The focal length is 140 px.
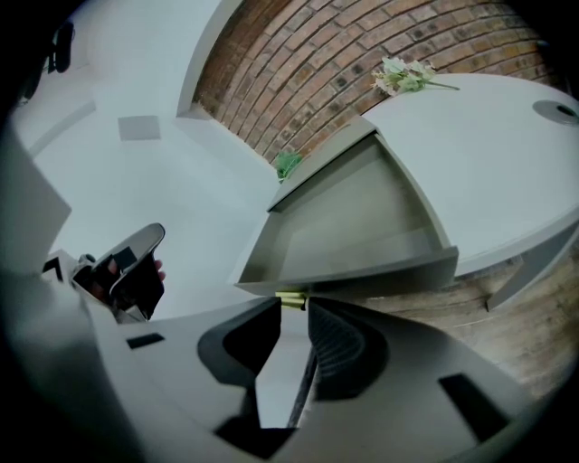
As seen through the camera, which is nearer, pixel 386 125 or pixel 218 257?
pixel 386 125

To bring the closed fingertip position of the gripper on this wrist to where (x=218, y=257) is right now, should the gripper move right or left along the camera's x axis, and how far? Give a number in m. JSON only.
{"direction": "left", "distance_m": 0.335}

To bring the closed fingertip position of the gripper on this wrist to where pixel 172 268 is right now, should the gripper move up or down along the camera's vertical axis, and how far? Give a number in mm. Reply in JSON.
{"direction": "down", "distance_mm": 99}

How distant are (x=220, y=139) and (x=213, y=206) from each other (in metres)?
0.347

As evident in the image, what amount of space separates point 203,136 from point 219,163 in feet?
0.598

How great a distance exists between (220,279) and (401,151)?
2.296 feet

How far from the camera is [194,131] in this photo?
1.586 feet

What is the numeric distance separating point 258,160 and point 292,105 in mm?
326

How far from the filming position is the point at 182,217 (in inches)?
19.87

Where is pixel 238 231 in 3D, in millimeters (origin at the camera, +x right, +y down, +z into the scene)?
(-269, 7, 626)

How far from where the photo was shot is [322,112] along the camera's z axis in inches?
17.59

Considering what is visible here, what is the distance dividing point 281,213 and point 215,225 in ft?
1.536

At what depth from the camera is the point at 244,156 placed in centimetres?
62.7

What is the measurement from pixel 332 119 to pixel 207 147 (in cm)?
56.6

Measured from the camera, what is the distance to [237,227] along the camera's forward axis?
61.9cm

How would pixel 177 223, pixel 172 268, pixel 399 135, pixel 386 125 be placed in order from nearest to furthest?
pixel 399 135 < pixel 386 125 < pixel 172 268 < pixel 177 223

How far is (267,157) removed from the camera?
68.1 cm

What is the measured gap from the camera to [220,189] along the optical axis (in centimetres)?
57.9

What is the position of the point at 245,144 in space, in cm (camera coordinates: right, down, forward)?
(-26.4, -46.8, 64.3)

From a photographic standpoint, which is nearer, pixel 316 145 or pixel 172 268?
pixel 172 268

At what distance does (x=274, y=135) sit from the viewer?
575mm

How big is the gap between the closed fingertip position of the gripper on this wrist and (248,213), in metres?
0.563

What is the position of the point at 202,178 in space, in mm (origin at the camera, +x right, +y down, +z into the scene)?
(-443, -250, 560)

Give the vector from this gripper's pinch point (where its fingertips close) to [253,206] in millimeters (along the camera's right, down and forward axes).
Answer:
(-182, -164, 507)

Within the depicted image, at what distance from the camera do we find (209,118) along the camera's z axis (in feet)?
1.774

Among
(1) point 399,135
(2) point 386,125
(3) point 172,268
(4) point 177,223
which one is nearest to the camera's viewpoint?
(1) point 399,135

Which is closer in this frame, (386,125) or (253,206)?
(386,125)
